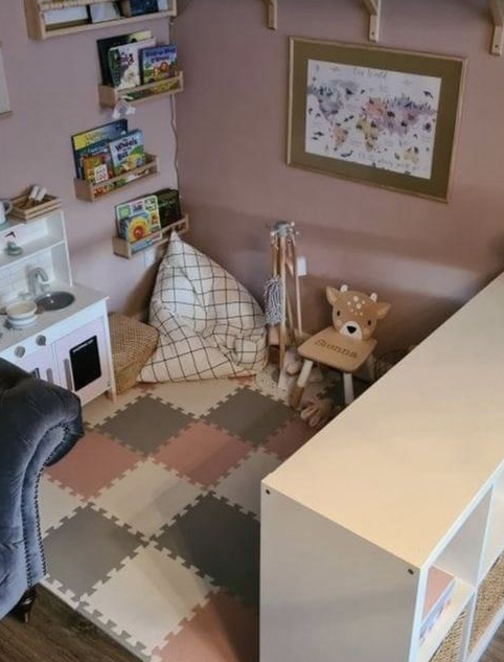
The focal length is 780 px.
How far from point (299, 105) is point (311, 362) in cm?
101

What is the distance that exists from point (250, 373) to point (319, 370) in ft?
0.97

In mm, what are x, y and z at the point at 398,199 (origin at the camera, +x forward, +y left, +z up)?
(2877, -545, 489)

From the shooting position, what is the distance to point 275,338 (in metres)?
3.38

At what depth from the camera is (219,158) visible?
3.35 metres

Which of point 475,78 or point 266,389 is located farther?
point 266,389

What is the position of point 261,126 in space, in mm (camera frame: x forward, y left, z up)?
(3134, -41, 834)

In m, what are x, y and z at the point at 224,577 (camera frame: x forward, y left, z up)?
(2.46, 0.09, -0.76)

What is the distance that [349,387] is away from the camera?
3.06 m

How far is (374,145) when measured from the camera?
112 inches

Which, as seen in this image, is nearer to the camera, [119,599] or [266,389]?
[119,599]

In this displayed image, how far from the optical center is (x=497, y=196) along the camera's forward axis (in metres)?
2.63

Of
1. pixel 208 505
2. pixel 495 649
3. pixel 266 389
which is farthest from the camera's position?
pixel 266 389

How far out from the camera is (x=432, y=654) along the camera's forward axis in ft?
6.03

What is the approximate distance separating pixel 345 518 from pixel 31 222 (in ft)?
5.80

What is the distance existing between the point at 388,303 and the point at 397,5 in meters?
1.10

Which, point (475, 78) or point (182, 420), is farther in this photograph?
point (182, 420)

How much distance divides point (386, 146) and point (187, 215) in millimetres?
1130

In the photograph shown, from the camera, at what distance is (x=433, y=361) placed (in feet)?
7.21

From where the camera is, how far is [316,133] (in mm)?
2976

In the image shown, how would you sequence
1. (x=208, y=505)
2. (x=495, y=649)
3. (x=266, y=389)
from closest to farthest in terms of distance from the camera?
(x=495, y=649), (x=208, y=505), (x=266, y=389)

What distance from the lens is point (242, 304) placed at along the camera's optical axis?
137 inches

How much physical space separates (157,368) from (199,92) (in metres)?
1.19
